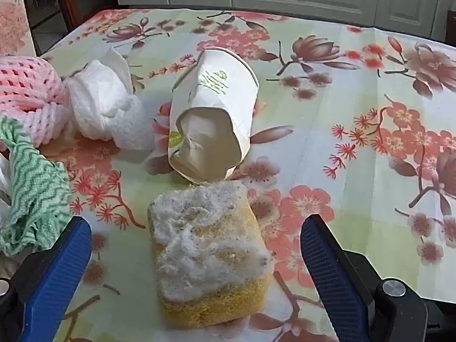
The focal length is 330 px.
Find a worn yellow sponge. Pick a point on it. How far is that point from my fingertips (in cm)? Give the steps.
Where the fingertips would meet: at (199, 228), depth ~ 12.9 cm
Worn yellow sponge: at (214, 261), depth ~ 13.0 cm
Forward = object depth - fingertip depth = 13.0 - 12.9 = 0.1 cm
Right of the fingertips ~ 0.6 cm
Down from the fingertips ~ 1.5 cm
Total distance = sqrt(forward**2 + right**2 + down**2) = sqrt(0.1**2 + 0.6**2 + 1.5**2) = 1.6 cm
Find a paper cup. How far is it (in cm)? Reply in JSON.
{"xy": [214, 99], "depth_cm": 18.1}
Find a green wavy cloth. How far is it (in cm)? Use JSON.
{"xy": [40, 193], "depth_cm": 17.4}
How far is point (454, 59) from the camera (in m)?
0.258
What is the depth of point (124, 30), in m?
0.384
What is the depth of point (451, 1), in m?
1.058
